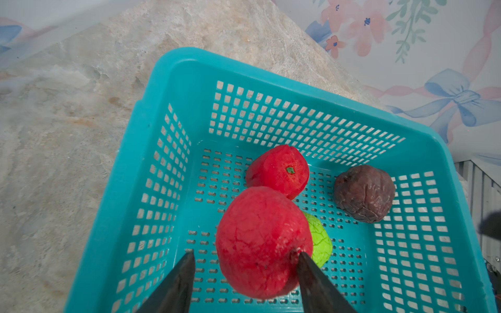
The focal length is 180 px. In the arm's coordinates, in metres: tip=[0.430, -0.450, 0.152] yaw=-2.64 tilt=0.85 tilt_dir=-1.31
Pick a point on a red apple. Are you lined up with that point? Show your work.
Red apple: at (263, 241)
Spot straight below the gripper: (247, 258)
Gap right in the image ≈ 0.006 m
Gap up in the image ≈ 0.008 m
Image right, in the arm's axes = (cos(yaw), sin(yaw)) = (cos(-2.64), sin(-2.64)) = (-0.877, -0.481)
Image up, in the arm's axes = (-sin(yaw), cos(yaw)) = (0.481, -0.877)
Move = gap right · image right + gap up · image up = 0.006 · (-0.877, -0.481) + 0.008 · (0.481, -0.877) = (-0.001, -0.010) m
New position = tip + move = (0.430, -0.450) + (-0.001, -0.010) = (0.429, -0.460) m
Distance to move = √((-0.001)² + (-0.010)²) = 0.010 m
Lined up (within 0.02 m)? 0.010 < 0.02, so yes
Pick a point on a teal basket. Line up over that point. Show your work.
Teal basket: at (242, 67)
Spot straight below the gripper: (247, 258)
Gap right in the image ≈ 0.002 m
Gap up in the image ≈ 0.145 m
Image right, in the arm's axes = (cos(yaw), sin(yaw)) = (cos(-2.64), sin(-2.64)) = (-0.877, -0.481)
Image up, in the arm's axes = (-sin(yaw), cos(yaw)) = (0.481, -0.877)
Move = gap right · image right + gap up · image up = 0.002 · (-0.877, -0.481) + 0.145 · (0.481, -0.877) = (0.068, -0.128) m
New position = tip + move = (0.430, -0.450) + (0.068, -0.128) = (0.498, -0.578) m
Distance to move = √(0.068² + (-0.128)²) = 0.145 m
Already lined up (within 0.02 m)? 0.145 ≥ 0.02, so no
